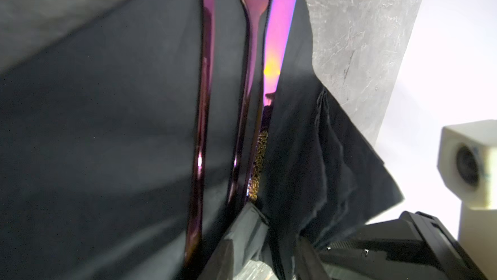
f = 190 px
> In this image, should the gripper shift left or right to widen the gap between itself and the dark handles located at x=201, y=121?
right
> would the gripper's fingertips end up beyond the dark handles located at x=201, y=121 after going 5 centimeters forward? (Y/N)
Y
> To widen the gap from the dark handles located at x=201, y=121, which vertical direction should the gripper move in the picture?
down
